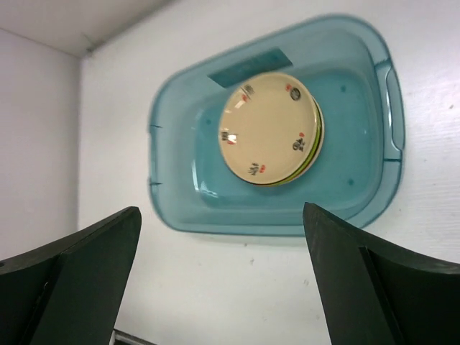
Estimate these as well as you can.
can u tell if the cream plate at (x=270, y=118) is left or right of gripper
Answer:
right
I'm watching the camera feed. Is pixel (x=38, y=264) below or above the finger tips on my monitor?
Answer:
below
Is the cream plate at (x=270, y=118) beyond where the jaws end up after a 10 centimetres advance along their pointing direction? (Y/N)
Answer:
Y
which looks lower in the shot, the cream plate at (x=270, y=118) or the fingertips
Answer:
the fingertips
